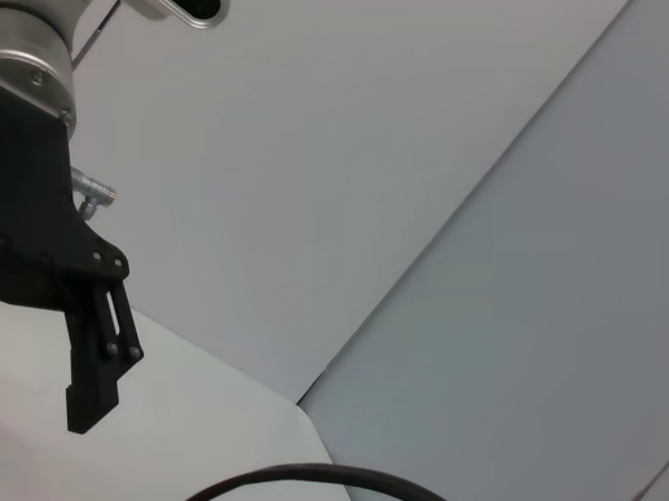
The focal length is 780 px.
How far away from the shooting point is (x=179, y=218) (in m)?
0.782

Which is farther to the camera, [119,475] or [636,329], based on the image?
[636,329]

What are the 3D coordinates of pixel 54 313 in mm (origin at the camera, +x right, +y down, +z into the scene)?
(-235, 54, 664)

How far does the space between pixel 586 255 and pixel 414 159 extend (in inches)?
8.36

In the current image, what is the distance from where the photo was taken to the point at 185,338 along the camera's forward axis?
32.79 inches

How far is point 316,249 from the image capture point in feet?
2.737

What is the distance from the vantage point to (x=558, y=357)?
671 mm

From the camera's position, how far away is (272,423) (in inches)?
31.24

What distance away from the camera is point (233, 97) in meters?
0.750

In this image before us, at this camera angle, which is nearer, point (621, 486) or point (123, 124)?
point (621, 486)

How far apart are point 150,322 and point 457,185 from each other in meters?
0.355

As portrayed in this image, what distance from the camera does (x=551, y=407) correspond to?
2.139 feet

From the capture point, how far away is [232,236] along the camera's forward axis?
2.636 feet

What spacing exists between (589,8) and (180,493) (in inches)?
24.16

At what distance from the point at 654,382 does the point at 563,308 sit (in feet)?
0.377

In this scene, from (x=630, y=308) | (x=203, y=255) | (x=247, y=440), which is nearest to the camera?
(x=630, y=308)

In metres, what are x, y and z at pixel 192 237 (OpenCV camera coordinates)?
(-0.144, -0.013, 0.793)

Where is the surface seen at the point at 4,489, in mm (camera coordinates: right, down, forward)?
(-177, 129, 424)

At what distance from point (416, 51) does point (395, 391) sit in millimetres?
343

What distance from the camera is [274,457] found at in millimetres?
723

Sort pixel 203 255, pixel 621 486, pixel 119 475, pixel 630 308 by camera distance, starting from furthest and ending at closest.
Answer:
1. pixel 203 255
2. pixel 630 308
3. pixel 621 486
4. pixel 119 475

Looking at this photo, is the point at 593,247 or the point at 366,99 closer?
the point at 593,247

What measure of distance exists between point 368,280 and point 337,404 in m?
0.141
